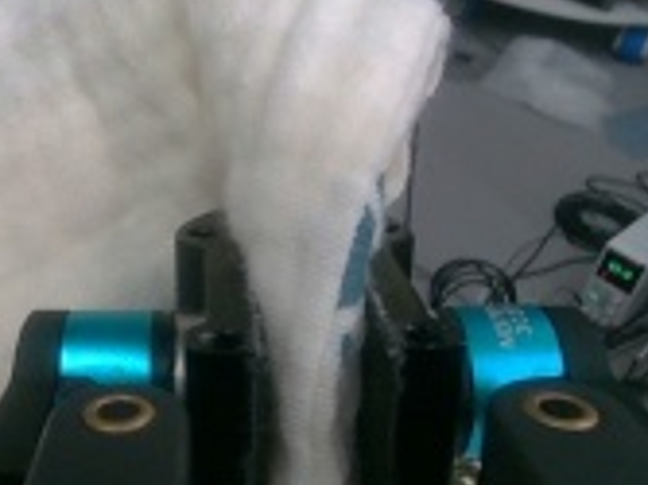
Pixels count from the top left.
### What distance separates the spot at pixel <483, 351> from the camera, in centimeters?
8

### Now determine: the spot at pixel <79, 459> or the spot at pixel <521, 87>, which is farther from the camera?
spot at pixel <521, 87>

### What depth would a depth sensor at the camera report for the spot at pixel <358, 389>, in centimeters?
9

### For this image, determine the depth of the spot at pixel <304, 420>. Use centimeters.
9

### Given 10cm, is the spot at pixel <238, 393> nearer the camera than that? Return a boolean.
True

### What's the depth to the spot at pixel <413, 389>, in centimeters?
8

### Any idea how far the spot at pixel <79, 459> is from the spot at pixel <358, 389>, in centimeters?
3

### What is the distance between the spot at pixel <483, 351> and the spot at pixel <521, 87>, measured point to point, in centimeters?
239

